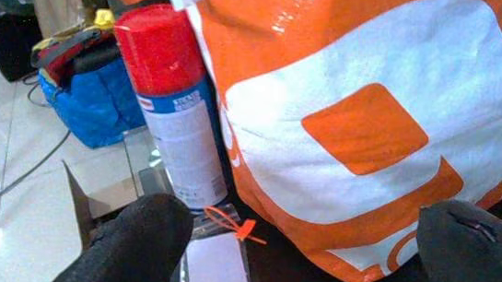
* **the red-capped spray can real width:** 0.059 metres
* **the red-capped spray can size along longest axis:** 0.188 metres
